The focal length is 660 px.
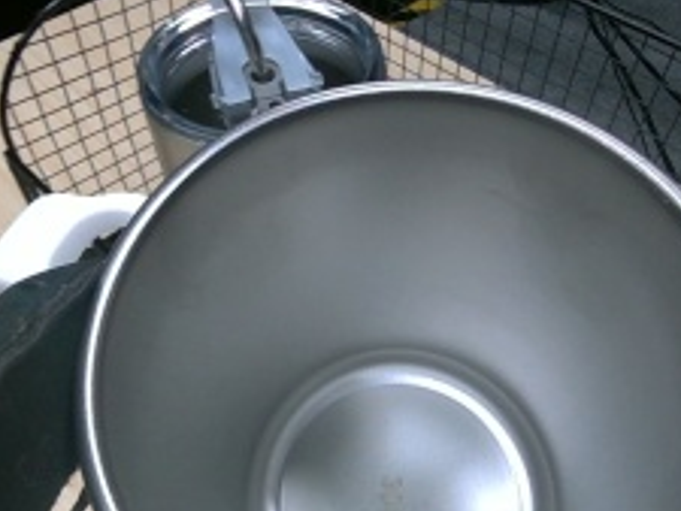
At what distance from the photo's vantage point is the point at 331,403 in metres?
0.113

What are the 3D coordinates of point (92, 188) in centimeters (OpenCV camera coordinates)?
(-16.2, -4.4, 43.0)

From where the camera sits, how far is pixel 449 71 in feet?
1.681

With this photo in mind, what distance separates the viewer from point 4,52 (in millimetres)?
525

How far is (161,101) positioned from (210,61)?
1.29 inches

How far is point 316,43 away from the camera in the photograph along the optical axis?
25.2 centimetres

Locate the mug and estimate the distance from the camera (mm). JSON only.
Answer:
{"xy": [419, 382], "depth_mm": 114}

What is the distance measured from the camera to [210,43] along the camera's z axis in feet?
0.807

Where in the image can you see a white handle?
(46, 237)

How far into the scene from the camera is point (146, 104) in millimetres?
219

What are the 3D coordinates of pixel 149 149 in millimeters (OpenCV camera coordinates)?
(-131, -73, 451)

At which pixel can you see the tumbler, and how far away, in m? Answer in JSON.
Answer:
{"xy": [207, 65], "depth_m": 0.245}

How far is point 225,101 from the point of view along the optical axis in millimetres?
230

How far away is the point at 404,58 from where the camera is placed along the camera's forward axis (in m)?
0.513
